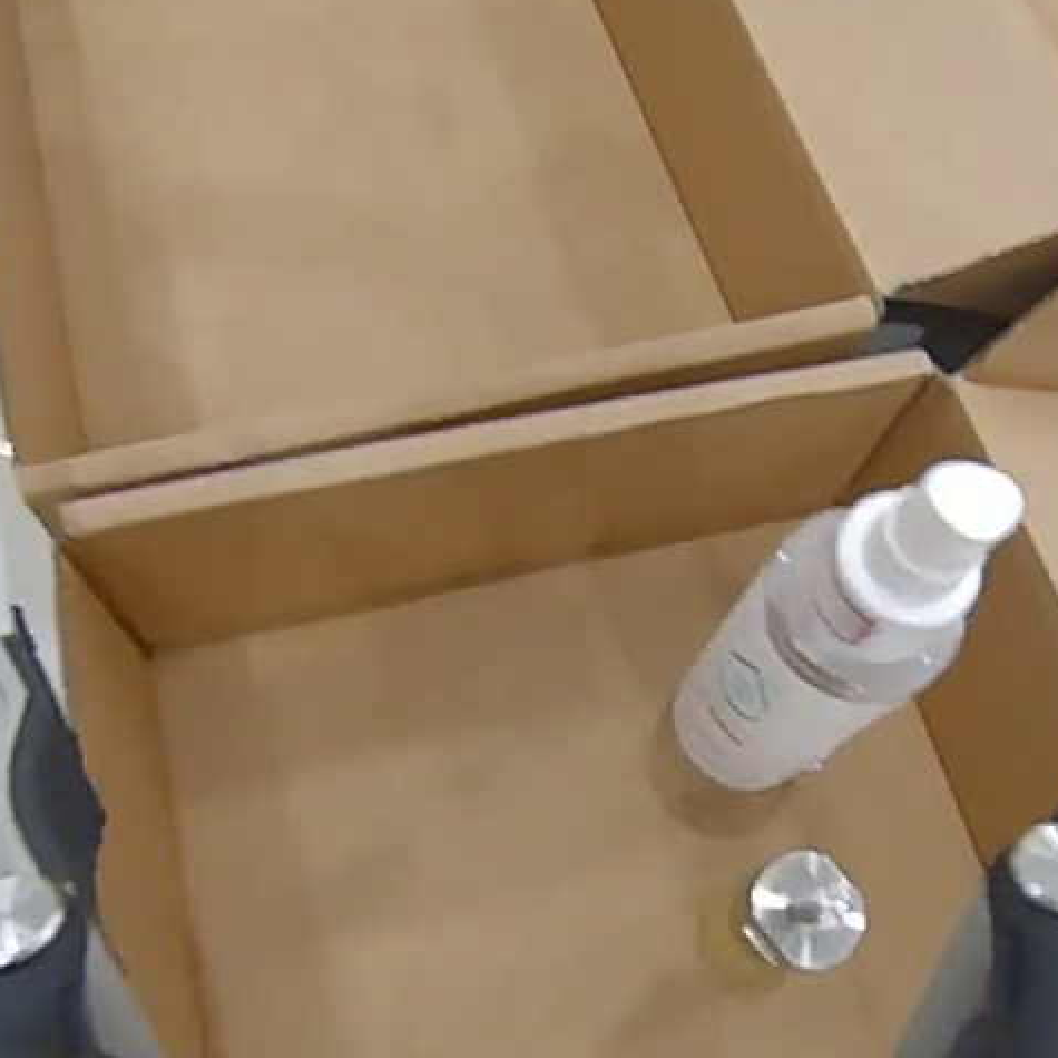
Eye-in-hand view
Which one is less deep in the scene, the white spray bottle at pixel (834,660) or the small silver fitting at pixel (805,907)?
Answer: the white spray bottle
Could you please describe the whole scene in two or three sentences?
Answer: The view looks down into an open cardboard box holding a clear bottle with a white cap and label, next to a small item with a shiny silver top. Another open cardboard box, with nothing visible in it, sits just beyond, and more cardboard is at the right. Parts of a dark gripper with silver ends show at the lower left and right edges.
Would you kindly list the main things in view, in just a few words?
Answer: Cardboard boxes, white-capped bottle, silver-topped item, gripper parts.
Please work out how wide the small silver fitting at pixel (805,907) is. No need to be exact.
Answer: approximately 3 cm
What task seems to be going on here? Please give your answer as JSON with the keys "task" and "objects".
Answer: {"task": "picking items from or placing items into a cardboard box", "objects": ["bottle with a white cap", "small item with a silver top"]}
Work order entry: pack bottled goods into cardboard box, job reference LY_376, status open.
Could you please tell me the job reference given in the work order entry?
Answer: The job reference is LY_376.
